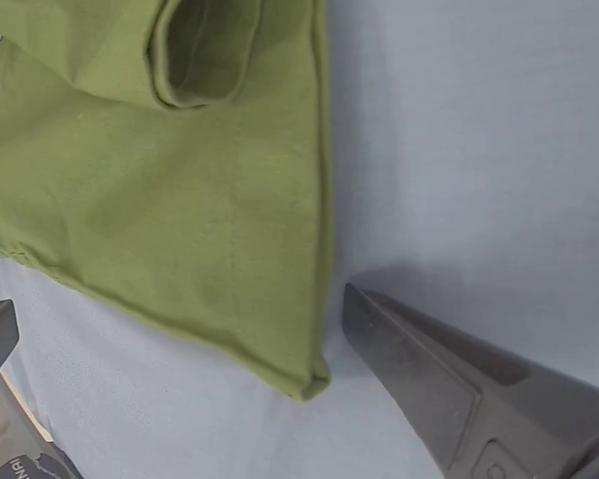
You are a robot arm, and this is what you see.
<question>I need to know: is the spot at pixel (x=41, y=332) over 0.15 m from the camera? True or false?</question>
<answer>True.</answer>
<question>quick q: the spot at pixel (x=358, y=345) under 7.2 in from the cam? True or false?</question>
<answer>True.</answer>
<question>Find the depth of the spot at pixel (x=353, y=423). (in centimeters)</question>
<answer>9.8 cm.</answer>
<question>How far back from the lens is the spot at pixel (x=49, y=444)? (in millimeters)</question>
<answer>283 mm.</answer>
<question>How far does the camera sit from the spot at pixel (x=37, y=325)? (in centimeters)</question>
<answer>21.7 cm.</answer>
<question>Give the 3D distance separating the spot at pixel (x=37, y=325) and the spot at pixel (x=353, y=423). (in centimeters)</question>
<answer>23.4 cm.</answer>
